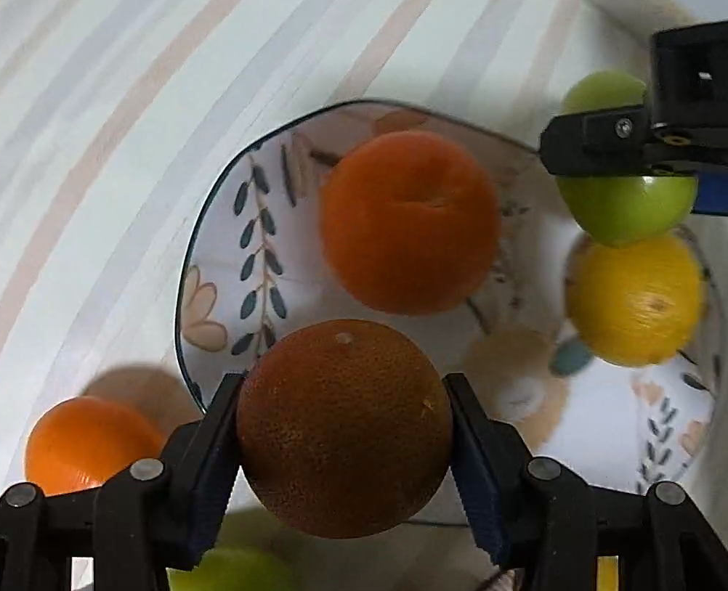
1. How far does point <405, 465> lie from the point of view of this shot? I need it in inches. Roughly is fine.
3
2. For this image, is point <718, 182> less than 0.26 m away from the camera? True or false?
true
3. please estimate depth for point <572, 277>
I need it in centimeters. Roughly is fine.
20
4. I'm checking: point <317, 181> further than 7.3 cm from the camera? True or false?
true
